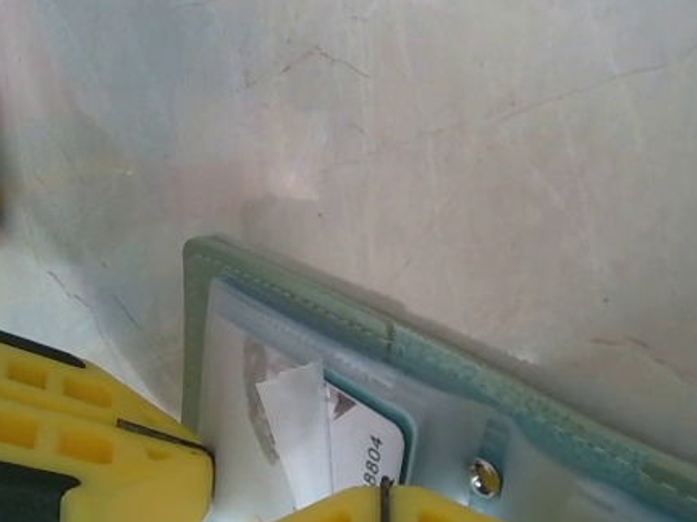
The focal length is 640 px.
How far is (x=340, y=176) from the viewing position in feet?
0.362

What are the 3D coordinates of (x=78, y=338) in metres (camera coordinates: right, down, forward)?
(-0.081, 0.023, 0.193)

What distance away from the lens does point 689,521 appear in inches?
3.05

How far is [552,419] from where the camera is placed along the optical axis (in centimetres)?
8.8

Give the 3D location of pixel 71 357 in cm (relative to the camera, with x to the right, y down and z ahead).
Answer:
(-6.2, 2.2, 14.5)

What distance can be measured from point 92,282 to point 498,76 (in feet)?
0.443

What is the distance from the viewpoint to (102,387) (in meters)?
0.139

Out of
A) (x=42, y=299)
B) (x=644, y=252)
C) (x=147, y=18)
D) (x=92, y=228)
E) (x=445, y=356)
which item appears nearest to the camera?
(x=644, y=252)

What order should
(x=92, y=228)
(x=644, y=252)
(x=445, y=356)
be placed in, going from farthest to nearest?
1. (x=92, y=228)
2. (x=445, y=356)
3. (x=644, y=252)

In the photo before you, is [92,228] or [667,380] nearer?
[667,380]

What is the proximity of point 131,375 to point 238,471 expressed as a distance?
0.056 meters

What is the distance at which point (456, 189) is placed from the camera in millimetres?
95

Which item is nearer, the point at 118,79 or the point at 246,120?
the point at 246,120

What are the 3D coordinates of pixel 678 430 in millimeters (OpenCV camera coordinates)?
(42, 22, 78)

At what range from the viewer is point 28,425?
11.3 cm

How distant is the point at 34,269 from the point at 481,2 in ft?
0.566

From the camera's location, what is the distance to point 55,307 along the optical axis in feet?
0.660

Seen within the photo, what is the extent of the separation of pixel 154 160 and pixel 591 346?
0.107 meters

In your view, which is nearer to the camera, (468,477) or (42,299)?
(468,477)

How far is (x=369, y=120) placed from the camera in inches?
4.10

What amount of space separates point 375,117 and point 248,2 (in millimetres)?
37

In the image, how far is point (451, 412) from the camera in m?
0.098

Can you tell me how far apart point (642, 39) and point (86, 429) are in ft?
0.362
